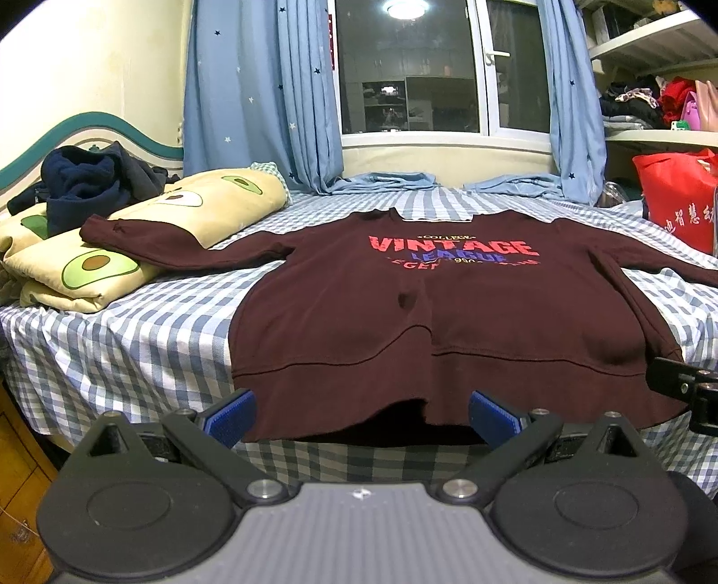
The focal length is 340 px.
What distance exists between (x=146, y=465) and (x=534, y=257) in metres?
0.529

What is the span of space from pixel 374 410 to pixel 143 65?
1.973m

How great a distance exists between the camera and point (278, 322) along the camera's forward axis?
311 millimetres

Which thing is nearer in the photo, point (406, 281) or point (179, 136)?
point (406, 281)

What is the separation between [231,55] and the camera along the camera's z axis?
1326 millimetres

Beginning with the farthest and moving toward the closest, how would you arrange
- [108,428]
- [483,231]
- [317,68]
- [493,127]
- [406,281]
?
[493,127] → [317,68] → [483,231] → [406,281] → [108,428]

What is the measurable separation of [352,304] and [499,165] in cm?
158.3

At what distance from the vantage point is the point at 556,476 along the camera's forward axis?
0.182ft

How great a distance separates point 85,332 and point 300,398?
336 mm

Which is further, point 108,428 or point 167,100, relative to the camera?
point 167,100

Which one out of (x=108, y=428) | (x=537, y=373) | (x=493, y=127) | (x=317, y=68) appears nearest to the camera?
(x=108, y=428)

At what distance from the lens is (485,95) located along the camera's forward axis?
1.446 m

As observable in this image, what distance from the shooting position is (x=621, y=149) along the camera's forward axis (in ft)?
3.973

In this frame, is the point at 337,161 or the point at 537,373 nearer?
the point at 537,373

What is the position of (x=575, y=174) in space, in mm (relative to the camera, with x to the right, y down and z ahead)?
(980, -627, 1216)

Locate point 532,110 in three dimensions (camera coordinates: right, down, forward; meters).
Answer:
(0.931, -1.099, 1.423)

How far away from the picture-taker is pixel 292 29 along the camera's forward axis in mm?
1177

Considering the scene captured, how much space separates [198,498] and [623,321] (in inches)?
15.01

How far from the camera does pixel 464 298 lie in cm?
32.4

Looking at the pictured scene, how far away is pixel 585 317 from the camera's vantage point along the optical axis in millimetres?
285

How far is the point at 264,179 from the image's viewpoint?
1034mm

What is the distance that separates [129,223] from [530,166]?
1744mm

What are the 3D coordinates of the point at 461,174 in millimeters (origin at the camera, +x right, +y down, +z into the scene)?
(510, -701, 1579)
